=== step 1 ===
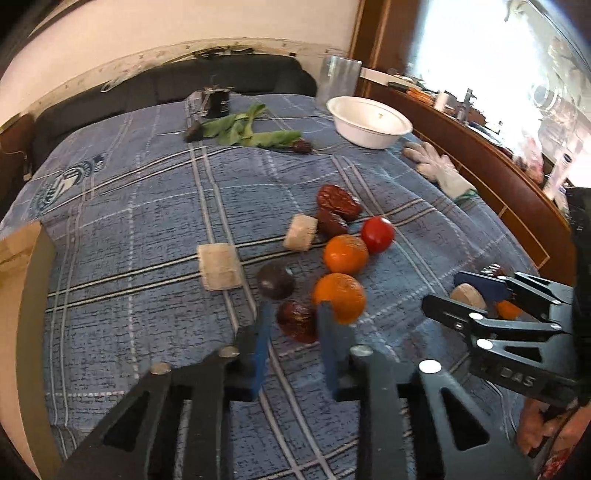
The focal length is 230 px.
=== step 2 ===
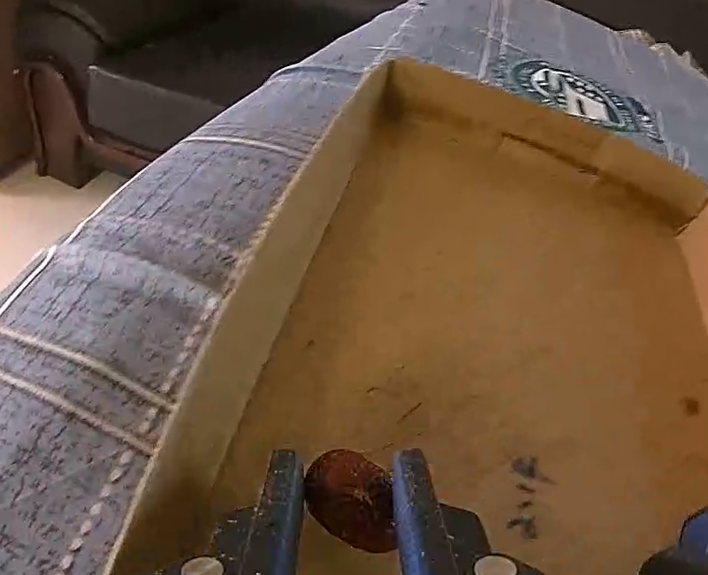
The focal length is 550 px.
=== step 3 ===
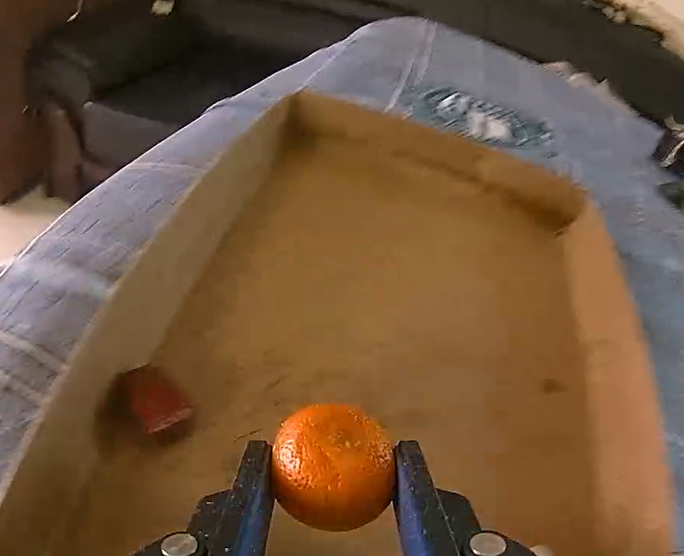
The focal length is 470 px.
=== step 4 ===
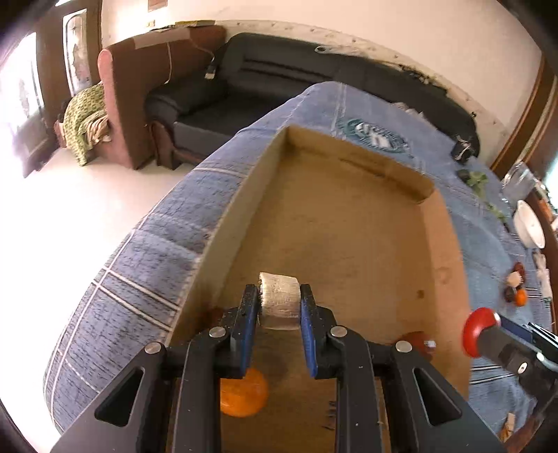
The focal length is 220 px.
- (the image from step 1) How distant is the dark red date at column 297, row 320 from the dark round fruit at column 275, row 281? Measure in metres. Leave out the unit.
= 0.031
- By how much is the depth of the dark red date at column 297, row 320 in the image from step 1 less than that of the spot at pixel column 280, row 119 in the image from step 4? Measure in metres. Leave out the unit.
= 0.173
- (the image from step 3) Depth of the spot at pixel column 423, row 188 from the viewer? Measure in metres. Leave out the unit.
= 0.294
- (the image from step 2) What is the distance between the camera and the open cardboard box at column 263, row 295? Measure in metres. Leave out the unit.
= 0.161
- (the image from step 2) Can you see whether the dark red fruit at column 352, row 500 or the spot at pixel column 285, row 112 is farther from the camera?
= spot at pixel column 285, row 112
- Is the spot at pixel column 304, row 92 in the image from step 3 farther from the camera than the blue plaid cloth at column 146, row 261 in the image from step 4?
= yes
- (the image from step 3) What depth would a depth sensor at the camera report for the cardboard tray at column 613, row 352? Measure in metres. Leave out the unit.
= 0.203
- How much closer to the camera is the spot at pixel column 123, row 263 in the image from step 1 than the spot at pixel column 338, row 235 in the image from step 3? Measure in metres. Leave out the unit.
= 0.098
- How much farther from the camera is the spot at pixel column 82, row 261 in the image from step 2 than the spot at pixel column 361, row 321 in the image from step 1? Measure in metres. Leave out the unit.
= 0.033
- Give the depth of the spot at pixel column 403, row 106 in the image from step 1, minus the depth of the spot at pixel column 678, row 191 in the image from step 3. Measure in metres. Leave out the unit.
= 0.293
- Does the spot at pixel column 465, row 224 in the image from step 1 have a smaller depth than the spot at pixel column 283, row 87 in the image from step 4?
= yes
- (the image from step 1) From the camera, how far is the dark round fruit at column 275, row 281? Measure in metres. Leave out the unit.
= 0.140
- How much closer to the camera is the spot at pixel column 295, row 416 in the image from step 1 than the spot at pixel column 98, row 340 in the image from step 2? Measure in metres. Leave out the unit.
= 0.056
